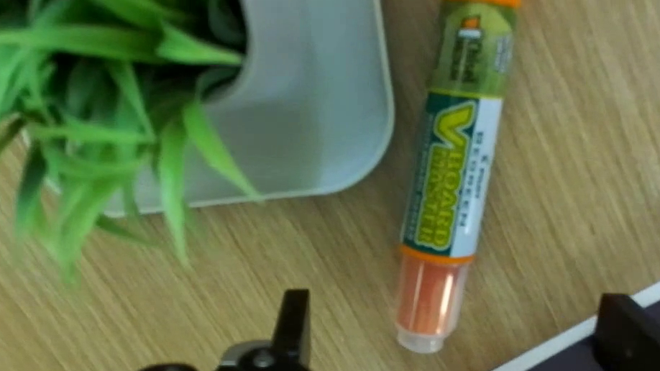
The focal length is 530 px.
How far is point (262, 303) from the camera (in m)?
0.176
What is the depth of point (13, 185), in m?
0.175
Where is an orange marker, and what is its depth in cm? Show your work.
Location: (441, 226)
Edges: (418, 159), (489, 172)
Size in the image = √((489 − 418)² + (172 − 159)²) = 72 px
Actual size ≈ 1.8 cm
Distance = focal length × actual size ÷ size in the image = 530 × 1.8 ÷ 72 = 13.2 cm
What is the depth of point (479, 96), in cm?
12.7
